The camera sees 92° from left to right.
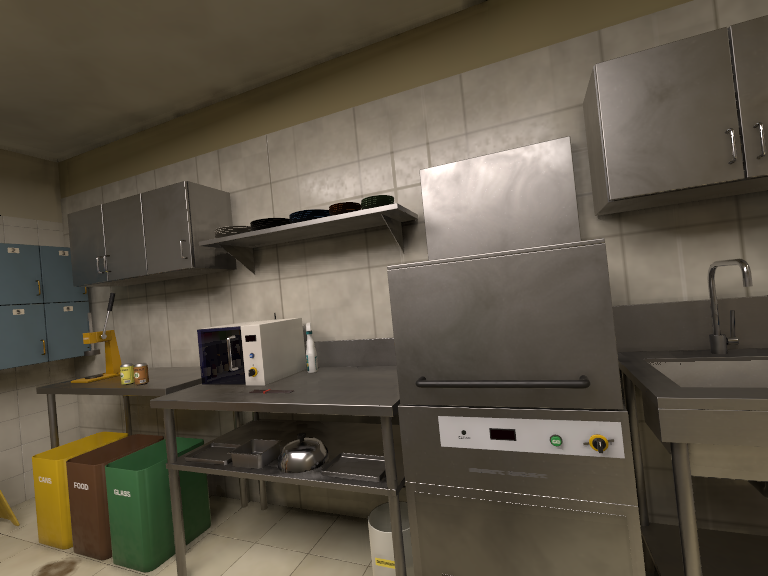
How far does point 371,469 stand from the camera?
1487 millimetres

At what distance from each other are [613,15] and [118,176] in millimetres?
3261

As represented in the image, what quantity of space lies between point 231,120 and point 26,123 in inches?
54.80

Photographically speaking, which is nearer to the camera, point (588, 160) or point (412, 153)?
point (588, 160)

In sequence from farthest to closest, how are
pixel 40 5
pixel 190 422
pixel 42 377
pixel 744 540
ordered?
pixel 42 377 → pixel 190 422 → pixel 40 5 → pixel 744 540

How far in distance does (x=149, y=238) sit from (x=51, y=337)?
4.184 ft

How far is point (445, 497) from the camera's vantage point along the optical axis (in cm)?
121.9

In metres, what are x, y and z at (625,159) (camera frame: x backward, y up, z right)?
(-1.301, 0.451, 0.848)

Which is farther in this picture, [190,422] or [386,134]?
[190,422]

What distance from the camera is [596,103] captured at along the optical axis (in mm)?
1361

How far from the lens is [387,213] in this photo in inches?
67.88

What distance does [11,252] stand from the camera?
251.0cm

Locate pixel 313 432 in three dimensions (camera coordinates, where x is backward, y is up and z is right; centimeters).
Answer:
(-197.8, -77.1, -37.6)

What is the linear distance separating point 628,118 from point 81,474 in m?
3.026

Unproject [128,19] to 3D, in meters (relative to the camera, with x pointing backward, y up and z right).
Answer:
(-1.689, 1.224, -1.165)

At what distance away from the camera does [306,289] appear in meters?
2.203

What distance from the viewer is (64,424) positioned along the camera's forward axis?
296.6cm

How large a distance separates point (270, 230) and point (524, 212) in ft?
4.067

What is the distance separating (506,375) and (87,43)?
2434 mm

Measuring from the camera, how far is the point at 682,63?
123.4 cm

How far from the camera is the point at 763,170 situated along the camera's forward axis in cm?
116.3

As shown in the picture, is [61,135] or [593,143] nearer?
[593,143]

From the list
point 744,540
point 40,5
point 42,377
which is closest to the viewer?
point 744,540
